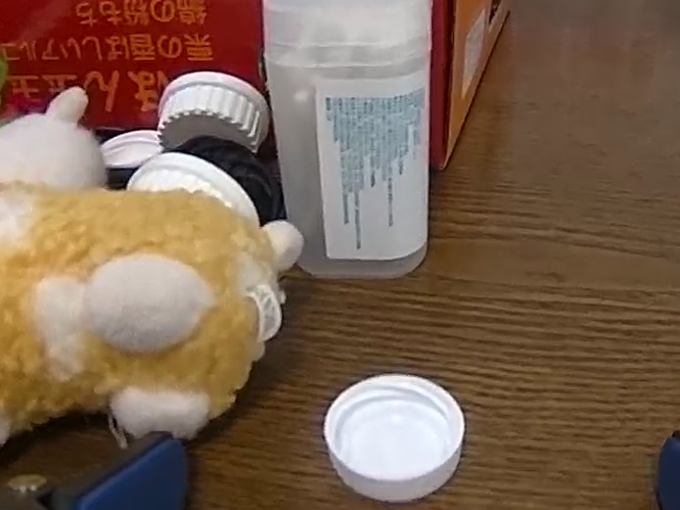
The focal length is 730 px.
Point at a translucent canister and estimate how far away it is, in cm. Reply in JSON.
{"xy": [344, 14], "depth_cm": 16.9}
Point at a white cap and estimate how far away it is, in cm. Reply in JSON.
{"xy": [393, 434], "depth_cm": 15.4}
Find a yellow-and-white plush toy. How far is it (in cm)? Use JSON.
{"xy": [29, 293], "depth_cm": 13.5}
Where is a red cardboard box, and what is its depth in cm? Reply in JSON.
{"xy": [116, 5], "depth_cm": 24.1}
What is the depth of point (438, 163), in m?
0.26
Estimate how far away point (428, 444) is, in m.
0.15
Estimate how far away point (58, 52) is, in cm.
25.9
